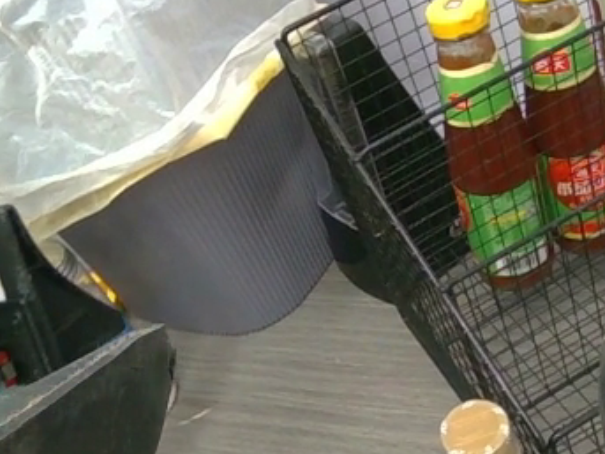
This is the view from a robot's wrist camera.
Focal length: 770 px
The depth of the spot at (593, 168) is 17 inches.
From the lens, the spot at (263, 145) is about 22 inches away.
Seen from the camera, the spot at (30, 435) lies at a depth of 4 inches.
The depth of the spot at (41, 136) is 19 inches.
